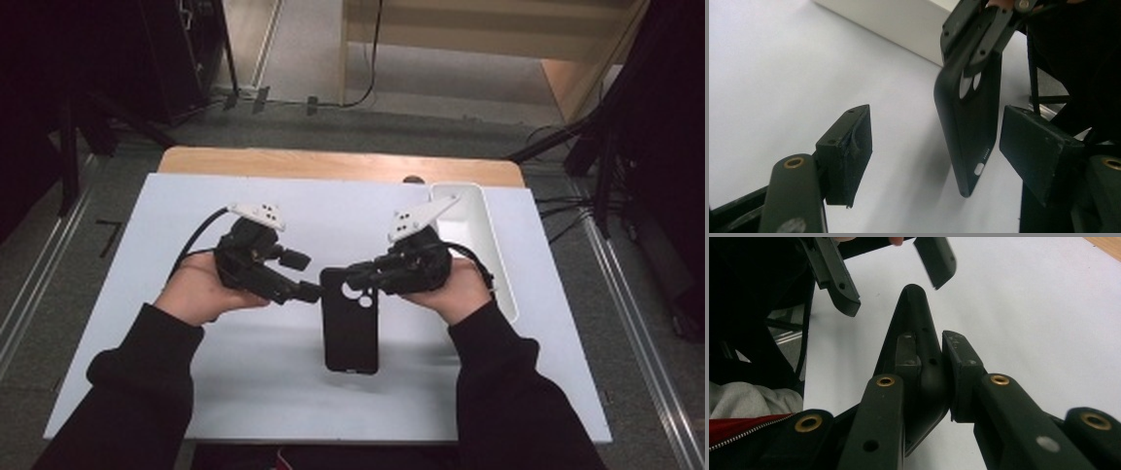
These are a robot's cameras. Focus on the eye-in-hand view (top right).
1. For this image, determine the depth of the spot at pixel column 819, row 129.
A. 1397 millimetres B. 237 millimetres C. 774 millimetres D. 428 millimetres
B.
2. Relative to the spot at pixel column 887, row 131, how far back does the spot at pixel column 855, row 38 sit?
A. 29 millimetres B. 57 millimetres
B.
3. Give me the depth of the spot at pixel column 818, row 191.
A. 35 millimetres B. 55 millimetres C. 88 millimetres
B.
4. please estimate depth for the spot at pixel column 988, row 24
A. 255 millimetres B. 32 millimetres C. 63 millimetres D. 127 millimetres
D.
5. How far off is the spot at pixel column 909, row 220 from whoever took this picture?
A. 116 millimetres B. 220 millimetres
B.
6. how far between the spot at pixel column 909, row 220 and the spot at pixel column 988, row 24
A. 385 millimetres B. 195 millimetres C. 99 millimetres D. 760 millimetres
B.
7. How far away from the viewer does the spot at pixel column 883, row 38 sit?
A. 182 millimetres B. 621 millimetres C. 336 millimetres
C.
